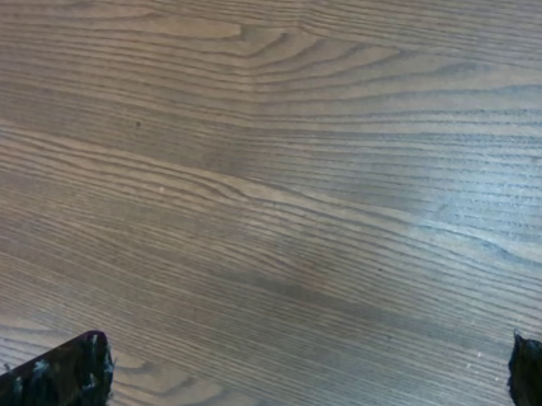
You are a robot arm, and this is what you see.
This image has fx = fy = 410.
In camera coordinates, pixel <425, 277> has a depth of 11.2 in.
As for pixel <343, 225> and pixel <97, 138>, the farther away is pixel <97, 138>.
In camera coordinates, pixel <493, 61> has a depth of 11.2 in.
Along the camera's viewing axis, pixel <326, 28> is 12.8 in out.
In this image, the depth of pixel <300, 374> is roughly 12.1 in.
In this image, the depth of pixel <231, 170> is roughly 13.3 in.
